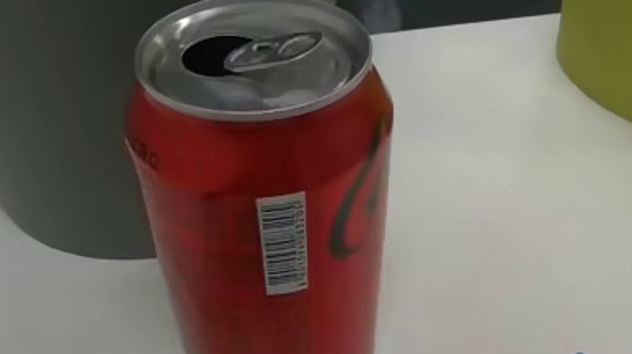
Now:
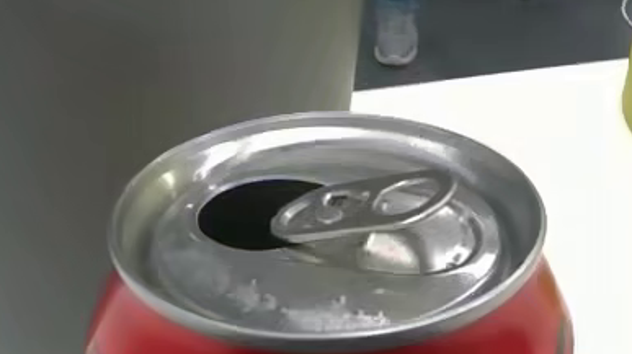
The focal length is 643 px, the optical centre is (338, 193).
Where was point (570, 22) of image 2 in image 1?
[547, 6]
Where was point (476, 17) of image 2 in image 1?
[457, 1]
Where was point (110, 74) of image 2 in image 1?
out of view
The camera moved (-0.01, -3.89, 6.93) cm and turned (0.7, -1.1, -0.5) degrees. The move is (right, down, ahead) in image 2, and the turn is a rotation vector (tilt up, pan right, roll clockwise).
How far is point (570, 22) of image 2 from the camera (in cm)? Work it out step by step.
In image 1: (547, 6)
Lens distortion: small
Corrected for the turn = (547, 6) rotated by (-0.7, 1.1, 0.5) degrees = (562, 15)
Shift in x = 562 - 570 = -8 px, too small to triangulate
Estimated depth ≈ 192.6 cm
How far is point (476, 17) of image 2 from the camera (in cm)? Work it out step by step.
In image 1: (457, 1)
Lens distortion: small
Corrected for the turn = (457, 1) rotated by (-0.7, 1.1, 0.5) degrees = (471, 10)
Shift in y = 10 - 17 = -7 px, too small to triangulate
Estimated depth ≈ 194.4 cm
